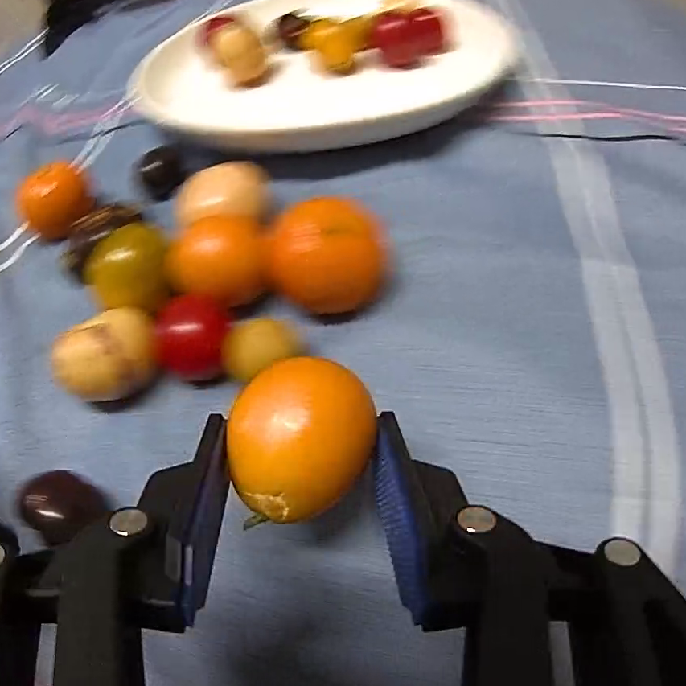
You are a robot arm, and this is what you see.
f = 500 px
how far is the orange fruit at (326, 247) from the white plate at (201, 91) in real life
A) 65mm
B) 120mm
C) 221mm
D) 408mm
C
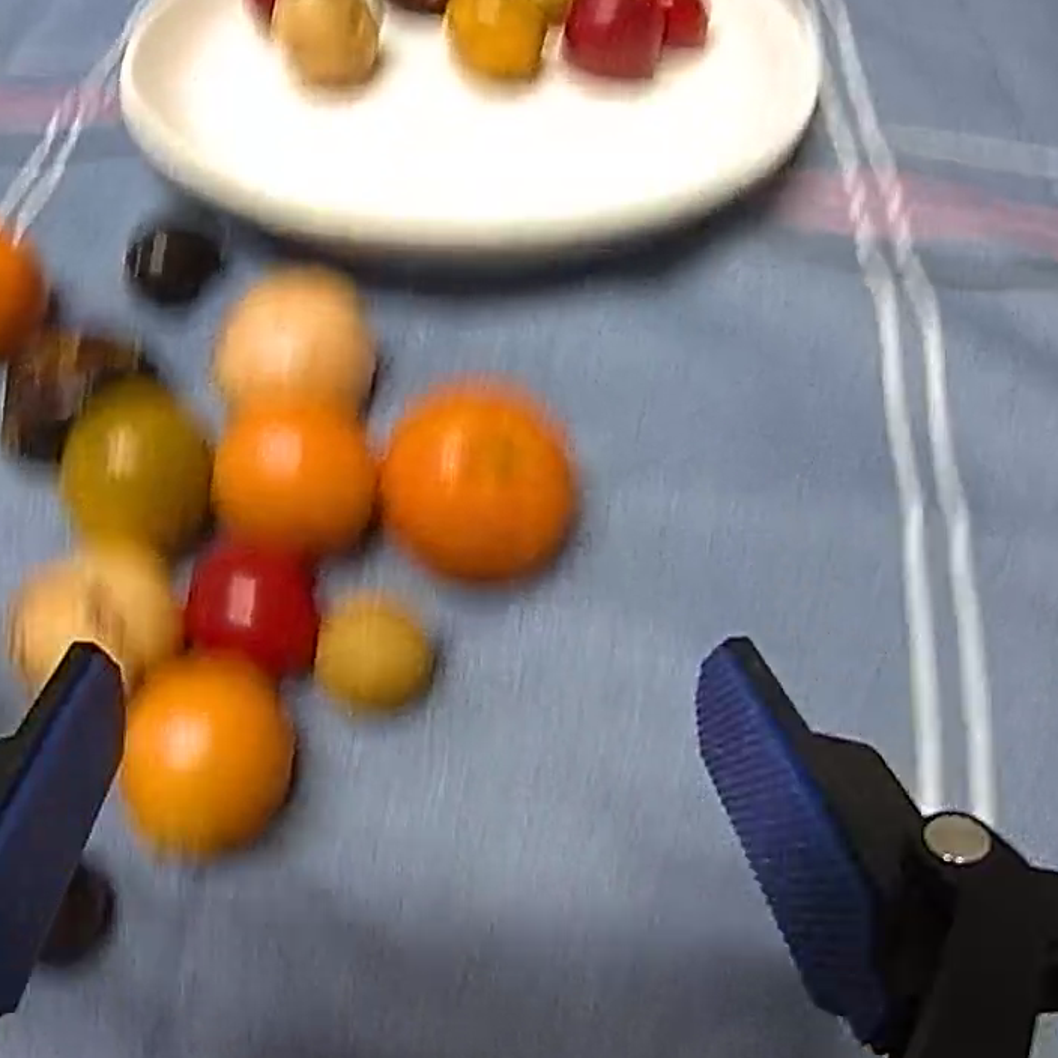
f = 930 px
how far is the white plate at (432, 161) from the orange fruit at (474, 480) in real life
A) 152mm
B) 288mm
A
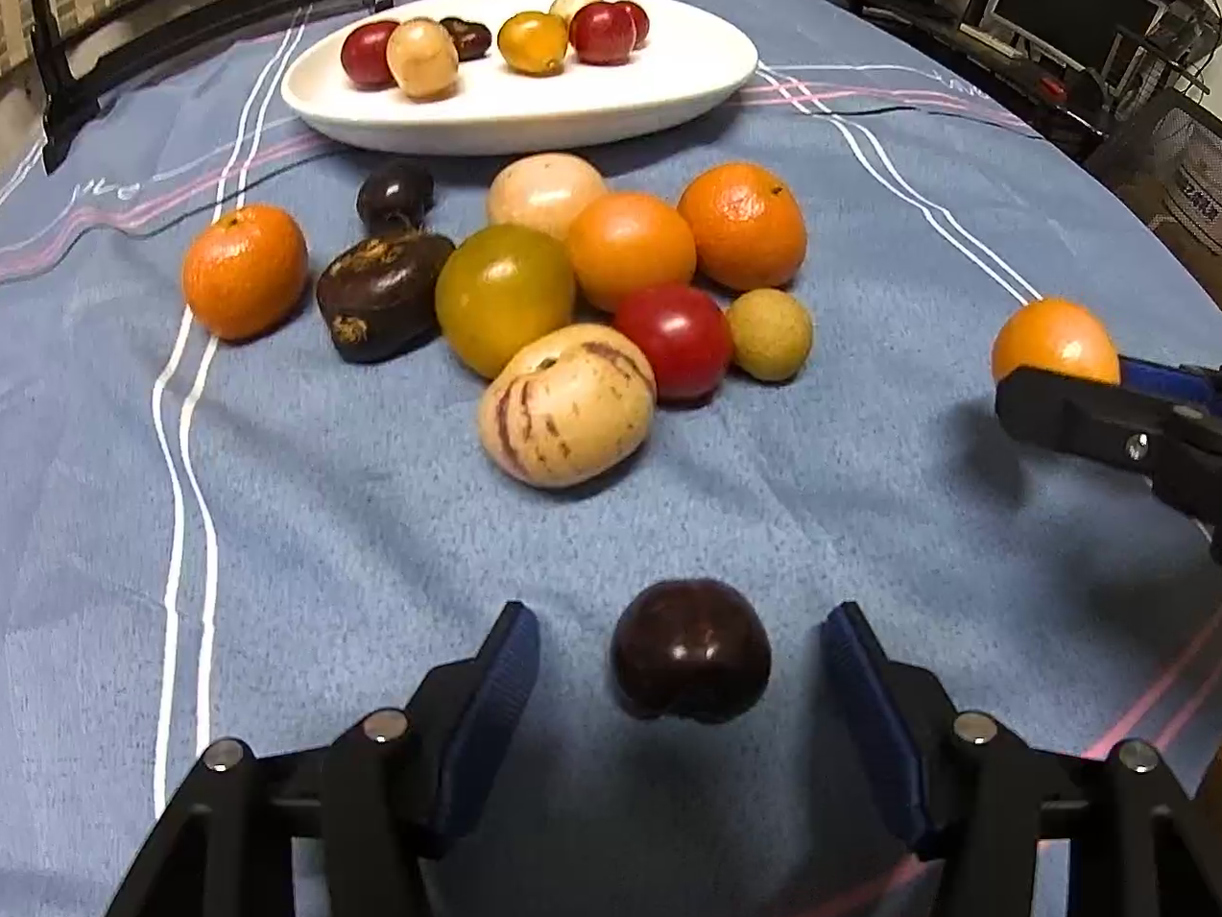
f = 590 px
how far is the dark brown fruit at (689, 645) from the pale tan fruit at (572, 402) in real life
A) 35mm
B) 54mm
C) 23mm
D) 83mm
B
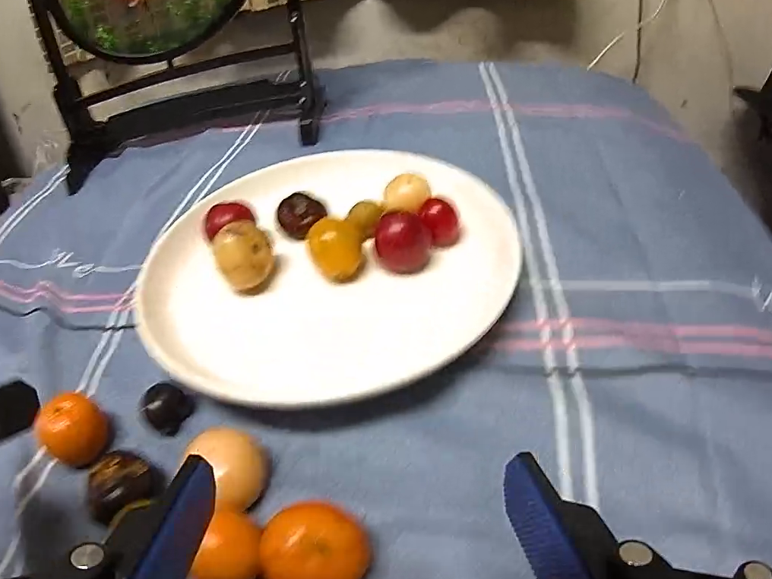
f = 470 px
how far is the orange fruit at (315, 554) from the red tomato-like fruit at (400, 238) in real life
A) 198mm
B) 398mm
A
